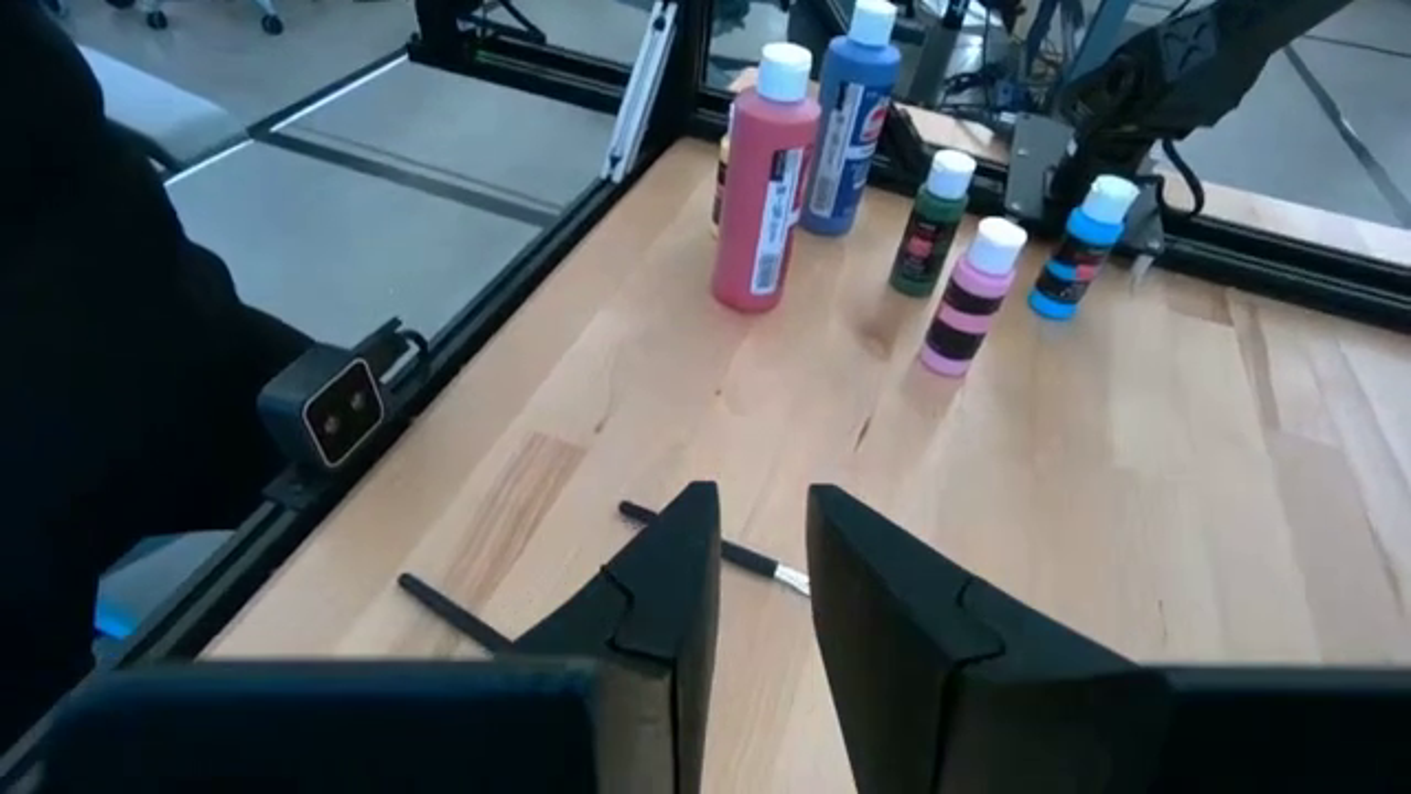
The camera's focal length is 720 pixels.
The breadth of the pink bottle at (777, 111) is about 1.7 inches.
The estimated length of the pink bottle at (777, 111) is 6.4 inches.
